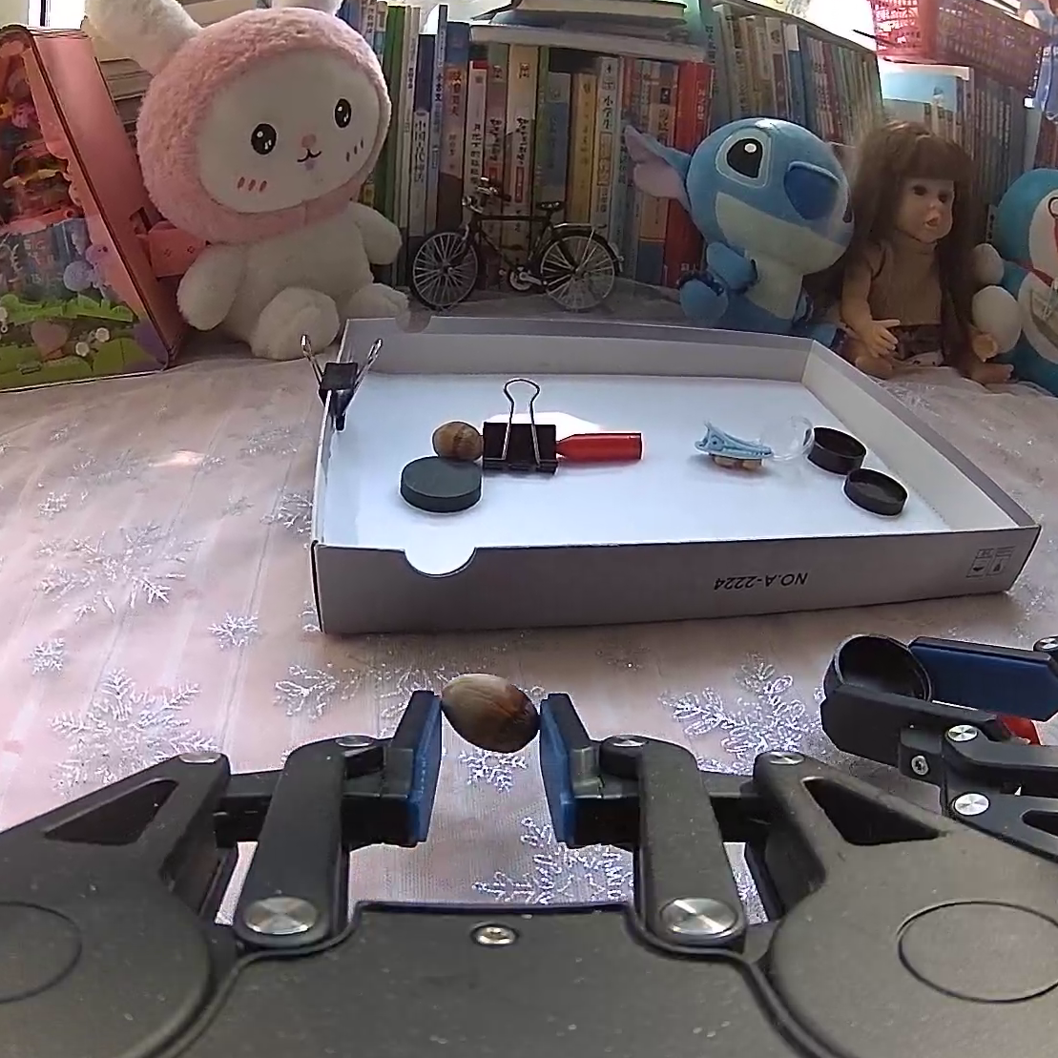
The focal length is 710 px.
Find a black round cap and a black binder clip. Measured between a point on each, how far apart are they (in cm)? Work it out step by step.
Black round cap: pixel (437, 485), depth: about 28.7 cm
Black binder clip: pixel (510, 446), depth: about 31.3 cm
Difference in the image plane: about 3.6 cm
Depth difference = 31.3 - 28.7 = 2.6 cm
Straight-line distance = sqrt(difference in the image plane^2 + depth difference^2) = sqrt(3.6^2 + 2.6^2) = 4.4 cm
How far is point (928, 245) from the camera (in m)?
0.495
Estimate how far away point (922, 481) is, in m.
0.327
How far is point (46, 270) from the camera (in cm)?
37.1
